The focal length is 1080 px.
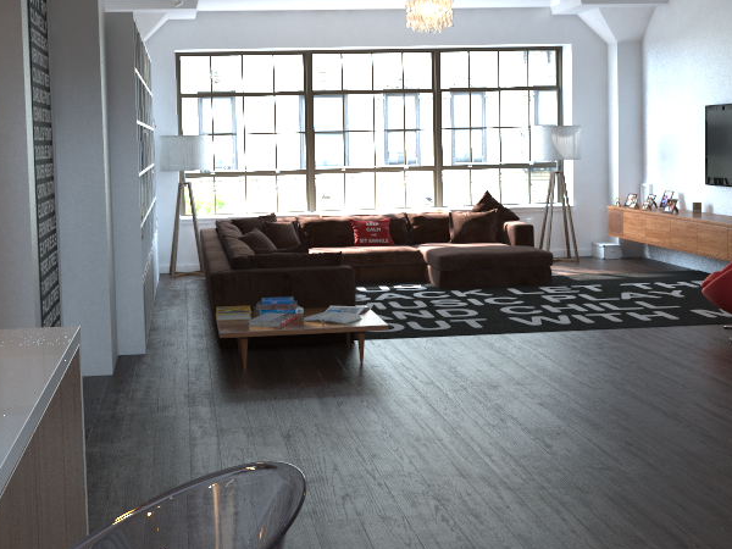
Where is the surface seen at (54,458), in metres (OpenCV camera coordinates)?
(-0.85, 0.50, 2.96)

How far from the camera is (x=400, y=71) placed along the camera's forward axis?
13.0 m

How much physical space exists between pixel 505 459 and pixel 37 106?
10.3ft

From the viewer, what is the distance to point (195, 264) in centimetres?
1248

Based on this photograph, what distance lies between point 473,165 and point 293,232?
2920mm

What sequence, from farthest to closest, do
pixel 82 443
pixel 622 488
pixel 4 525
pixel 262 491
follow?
pixel 622 488 → pixel 82 443 → pixel 4 525 → pixel 262 491

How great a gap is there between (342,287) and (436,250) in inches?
124

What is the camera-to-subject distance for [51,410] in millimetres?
2934

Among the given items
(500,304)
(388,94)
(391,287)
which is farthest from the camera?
(388,94)

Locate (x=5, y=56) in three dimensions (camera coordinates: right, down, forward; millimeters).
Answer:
(-1861, -1123, 5454)

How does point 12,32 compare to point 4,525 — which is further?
point 12,32

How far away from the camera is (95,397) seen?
6.41 m

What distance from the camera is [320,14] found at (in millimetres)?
12376

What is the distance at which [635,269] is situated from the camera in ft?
39.1

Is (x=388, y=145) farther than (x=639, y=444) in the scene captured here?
Yes

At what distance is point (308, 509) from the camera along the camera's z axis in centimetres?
443

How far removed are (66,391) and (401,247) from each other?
27.1 ft

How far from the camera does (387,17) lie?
12518 millimetres

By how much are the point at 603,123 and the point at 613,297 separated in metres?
3.85

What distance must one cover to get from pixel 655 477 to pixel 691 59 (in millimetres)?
7812

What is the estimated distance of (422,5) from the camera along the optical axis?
9.70m

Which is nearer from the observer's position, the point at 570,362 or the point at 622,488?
the point at 622,488

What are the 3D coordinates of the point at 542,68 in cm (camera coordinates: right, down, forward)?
(216, -253, 1328)
